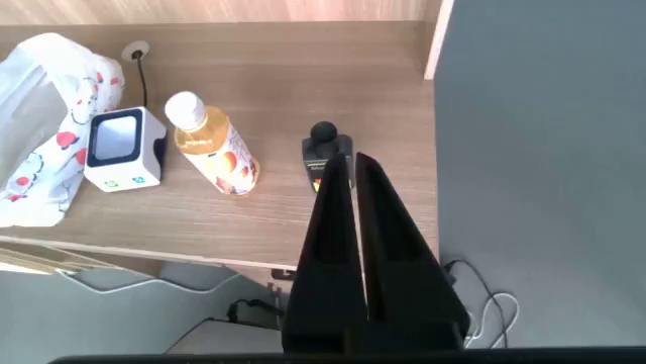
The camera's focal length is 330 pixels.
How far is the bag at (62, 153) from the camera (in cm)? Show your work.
True size ≈ 30.5 cm
Edge pixels: (62, 37), (62, 217)
Size in the image = 217 - 37 = 180 px
Distance from the camera = focal length * true size / size in the image = 330 * 30.5 / 180 = 55.9 cm
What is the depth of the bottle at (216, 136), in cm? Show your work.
True size ≈ 7.0 cm
Edge pixels: (191, 162), (231, 123)
Size in the image = sqrt((231 - 191)^2 + (162 - 123)^2) = 56 px
Distance from the camera = focal length * true size / size in the image = 330 * 7.0 / 56 = 41.2 cm
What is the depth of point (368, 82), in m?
0.595
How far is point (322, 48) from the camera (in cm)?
64.7
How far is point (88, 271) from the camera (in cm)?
117.1
